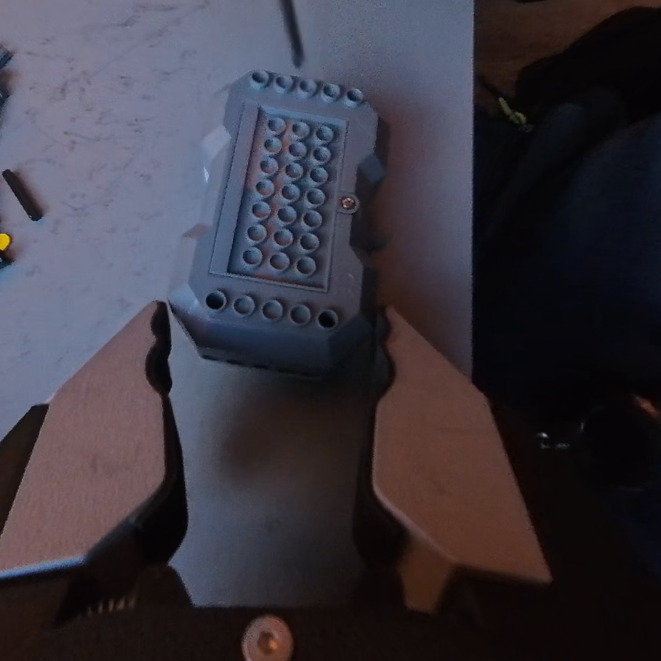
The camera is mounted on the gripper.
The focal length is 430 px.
1. Taking 30 centimeters as the threshold, is the spot at column 417, row 161 beyond it from the camera?
no
2. Taking 200 centimeters as the threshold, is the spot at column 521, row 53 beyond it from the camera?
no
3. Taking 60 centimeters as the threshold, is the spot at column 515, row 7 beyond it from the camera?
yes
4. Taking 50 centimeters as the threshold, is the spot at column 595, row 137 beyond it from the camera?
no
5. Taking 4 centimeters as the threshold, is the spot at column 9, row 541 beyond it from the camera?
yes
